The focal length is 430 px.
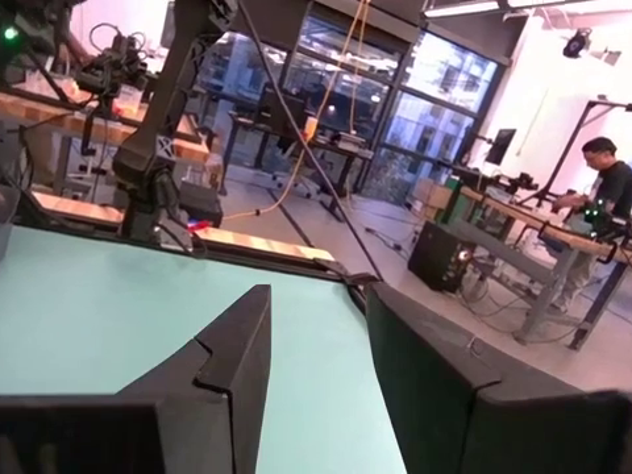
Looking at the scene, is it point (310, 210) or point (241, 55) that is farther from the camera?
point (310, 210)

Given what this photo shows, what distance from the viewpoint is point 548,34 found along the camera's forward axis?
4910 mm

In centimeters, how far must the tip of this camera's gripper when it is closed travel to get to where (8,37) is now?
43.4

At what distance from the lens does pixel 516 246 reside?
3.721 meters

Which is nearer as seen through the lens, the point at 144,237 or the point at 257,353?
the point at 257,353

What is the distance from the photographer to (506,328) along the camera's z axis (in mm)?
3207

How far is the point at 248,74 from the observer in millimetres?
4152

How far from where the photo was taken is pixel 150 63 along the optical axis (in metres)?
1.473

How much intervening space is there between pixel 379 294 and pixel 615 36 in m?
6.028

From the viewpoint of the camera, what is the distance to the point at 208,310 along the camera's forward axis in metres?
0.546

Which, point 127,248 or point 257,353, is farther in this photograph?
point 127,248

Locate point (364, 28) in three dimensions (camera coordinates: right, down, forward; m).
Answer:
(0.485, -2.134, 4.369)

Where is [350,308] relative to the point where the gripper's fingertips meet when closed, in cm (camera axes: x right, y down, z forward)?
(5.1, 9.7, 58.3)

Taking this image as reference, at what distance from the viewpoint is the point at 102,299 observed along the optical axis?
48.9cm

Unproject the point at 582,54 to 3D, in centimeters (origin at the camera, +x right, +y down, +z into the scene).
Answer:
(295.1, -202.5, 487.3)

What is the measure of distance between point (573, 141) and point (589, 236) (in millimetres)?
1095

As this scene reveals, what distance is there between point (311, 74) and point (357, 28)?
2.180ft

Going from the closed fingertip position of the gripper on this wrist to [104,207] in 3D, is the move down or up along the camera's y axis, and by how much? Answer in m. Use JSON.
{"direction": "up", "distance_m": 0.069}

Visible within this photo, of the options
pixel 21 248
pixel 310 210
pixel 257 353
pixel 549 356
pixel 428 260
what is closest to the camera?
pixel 257 353

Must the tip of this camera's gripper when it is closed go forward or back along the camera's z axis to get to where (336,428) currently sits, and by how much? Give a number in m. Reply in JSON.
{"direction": "forward", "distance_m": 0.312}

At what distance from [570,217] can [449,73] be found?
2471 millimetres

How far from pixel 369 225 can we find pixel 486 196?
4.403ft

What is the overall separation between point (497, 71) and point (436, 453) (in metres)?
5.863

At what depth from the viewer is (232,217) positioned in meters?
3.510

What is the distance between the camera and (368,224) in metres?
4.682

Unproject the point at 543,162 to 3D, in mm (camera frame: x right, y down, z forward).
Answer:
(2122, -699, 4120)

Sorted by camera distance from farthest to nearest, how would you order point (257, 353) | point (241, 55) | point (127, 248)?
1. point (241, 55)
2. point (127, 248)
3. point (257, 353)
